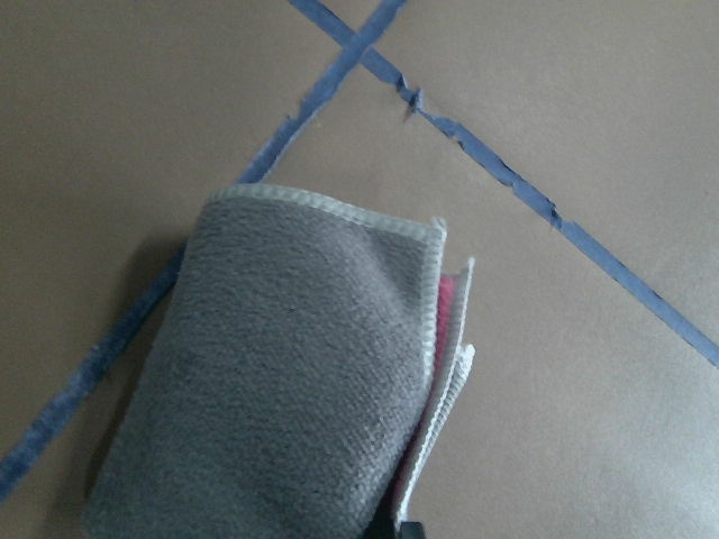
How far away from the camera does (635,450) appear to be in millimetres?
269

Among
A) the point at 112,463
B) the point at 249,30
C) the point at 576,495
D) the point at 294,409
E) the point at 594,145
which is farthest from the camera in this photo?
the point at 594,145

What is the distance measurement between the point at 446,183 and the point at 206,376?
146 millimetres

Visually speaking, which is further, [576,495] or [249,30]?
[576,495]

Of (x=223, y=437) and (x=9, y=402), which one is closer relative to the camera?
(x=223, y=437)

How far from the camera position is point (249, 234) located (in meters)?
0.166

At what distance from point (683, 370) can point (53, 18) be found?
342 millimetres

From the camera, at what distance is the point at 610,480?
0.263 m

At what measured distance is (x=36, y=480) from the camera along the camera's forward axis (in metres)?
0.188

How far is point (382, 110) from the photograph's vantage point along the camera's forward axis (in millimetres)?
242

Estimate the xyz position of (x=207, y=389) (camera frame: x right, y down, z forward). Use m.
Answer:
(-0.046, 0.035, 0.159)

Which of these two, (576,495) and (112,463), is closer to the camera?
(112,463)

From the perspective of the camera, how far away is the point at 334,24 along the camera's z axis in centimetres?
23.8

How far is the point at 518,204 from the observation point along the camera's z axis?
0.260 metres

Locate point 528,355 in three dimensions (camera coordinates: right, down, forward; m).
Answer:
(0.082, 0.040, 0.255)

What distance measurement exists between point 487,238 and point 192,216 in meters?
0.136

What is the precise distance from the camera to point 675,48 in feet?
0.985

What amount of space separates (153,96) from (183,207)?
47mm

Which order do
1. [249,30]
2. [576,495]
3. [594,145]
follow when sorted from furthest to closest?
[594,145]
[576,495]
[249,30]

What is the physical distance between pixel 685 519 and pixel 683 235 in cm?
15.3

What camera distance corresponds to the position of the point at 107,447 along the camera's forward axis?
196 mm

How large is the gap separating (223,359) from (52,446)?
8.5 cm

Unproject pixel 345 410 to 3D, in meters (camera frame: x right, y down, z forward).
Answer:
(-0.004, 0.040, 0.152)
